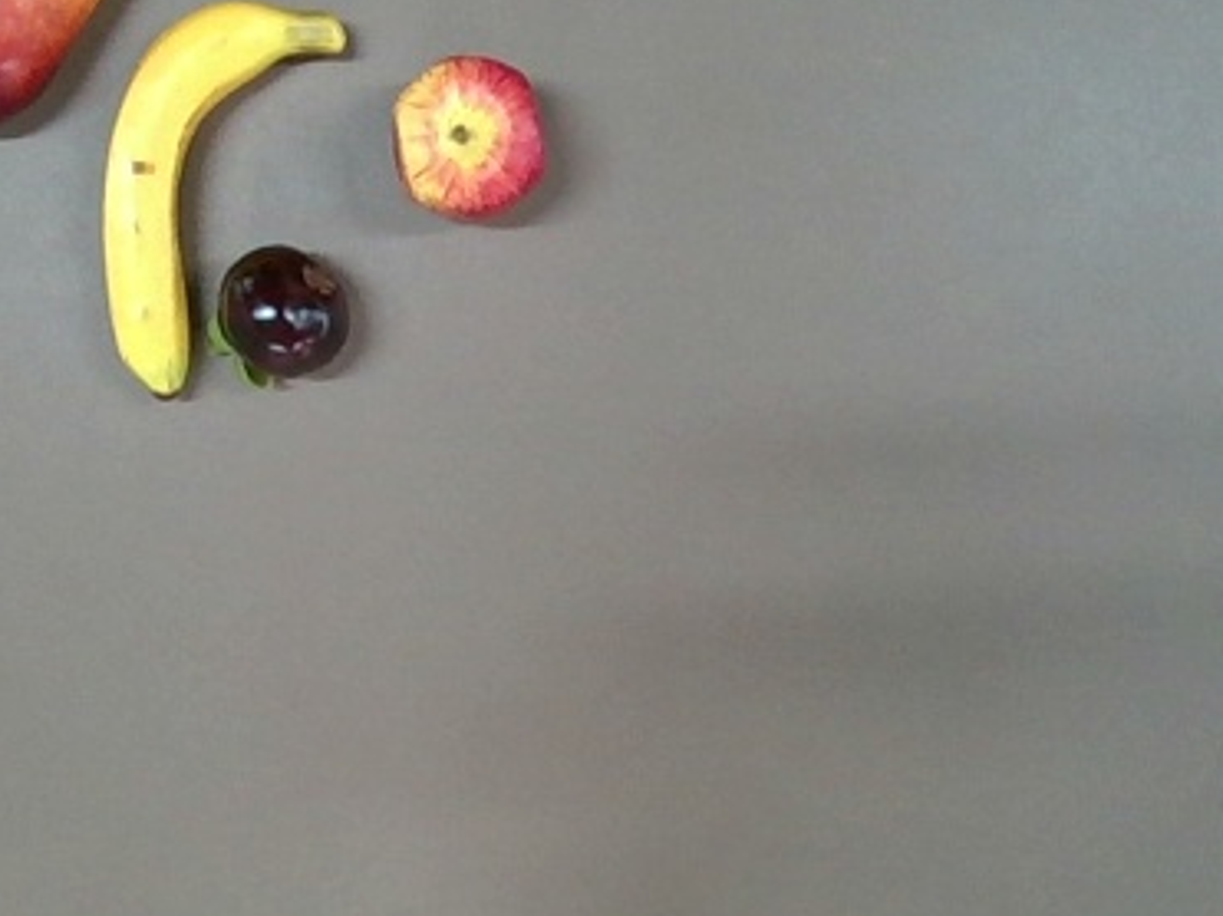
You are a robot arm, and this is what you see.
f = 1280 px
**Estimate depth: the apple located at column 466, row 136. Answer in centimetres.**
54.5 centimetres.

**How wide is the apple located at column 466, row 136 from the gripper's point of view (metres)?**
0.065 metres.

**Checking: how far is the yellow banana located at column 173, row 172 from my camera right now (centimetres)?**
58.2 centimetres.

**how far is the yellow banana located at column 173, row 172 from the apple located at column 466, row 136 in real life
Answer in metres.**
0.139 metres.

